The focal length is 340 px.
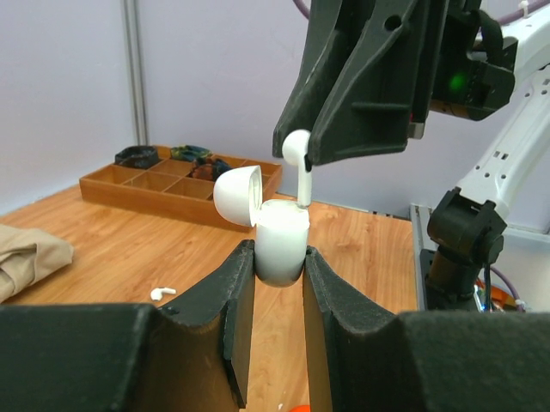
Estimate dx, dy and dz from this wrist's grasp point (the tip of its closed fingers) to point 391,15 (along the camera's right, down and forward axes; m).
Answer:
(0.053, -0.111, 0.008)

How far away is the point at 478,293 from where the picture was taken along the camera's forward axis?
49.7cm

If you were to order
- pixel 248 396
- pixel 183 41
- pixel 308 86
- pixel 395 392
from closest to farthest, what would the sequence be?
pixel 395 392 → pixel 308 86 → pixel 248 396 → pixel 183 41

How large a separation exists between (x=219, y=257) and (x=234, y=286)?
45.5 cm

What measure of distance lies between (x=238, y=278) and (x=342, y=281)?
31 millimetres

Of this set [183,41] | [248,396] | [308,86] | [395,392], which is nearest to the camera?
[395,392]

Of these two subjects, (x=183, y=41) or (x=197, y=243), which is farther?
(x=183, y=41)

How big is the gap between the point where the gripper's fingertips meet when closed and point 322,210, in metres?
0.580

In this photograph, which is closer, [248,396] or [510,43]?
[510,43]

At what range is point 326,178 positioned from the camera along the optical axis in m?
0.833

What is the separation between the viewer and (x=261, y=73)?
2.545ft

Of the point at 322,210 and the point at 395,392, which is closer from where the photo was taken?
the point at 395,392

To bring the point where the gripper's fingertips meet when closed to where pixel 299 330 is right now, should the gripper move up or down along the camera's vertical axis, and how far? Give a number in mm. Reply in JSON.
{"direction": "down", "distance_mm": 132}

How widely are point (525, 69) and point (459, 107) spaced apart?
10.3 centimetres

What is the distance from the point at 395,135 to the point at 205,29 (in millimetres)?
739

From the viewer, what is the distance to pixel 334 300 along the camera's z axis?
0.276 feet

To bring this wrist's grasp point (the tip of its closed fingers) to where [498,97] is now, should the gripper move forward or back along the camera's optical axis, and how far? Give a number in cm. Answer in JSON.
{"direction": "forward", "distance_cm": 12.8}

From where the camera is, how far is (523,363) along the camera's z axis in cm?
3.0

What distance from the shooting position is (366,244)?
61.4 cm

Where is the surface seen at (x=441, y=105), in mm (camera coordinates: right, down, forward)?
(141, -91, 293)

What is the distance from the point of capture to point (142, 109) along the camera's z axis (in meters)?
0.892

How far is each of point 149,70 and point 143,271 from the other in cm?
59.4

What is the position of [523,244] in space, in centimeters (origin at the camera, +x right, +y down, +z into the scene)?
(48.8, 7.1, 66.5)

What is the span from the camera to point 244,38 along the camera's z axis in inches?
29.79

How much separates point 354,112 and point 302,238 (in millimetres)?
69

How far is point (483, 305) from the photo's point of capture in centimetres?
47.7

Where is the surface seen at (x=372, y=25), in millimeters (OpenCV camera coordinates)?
(44, -88, 159)
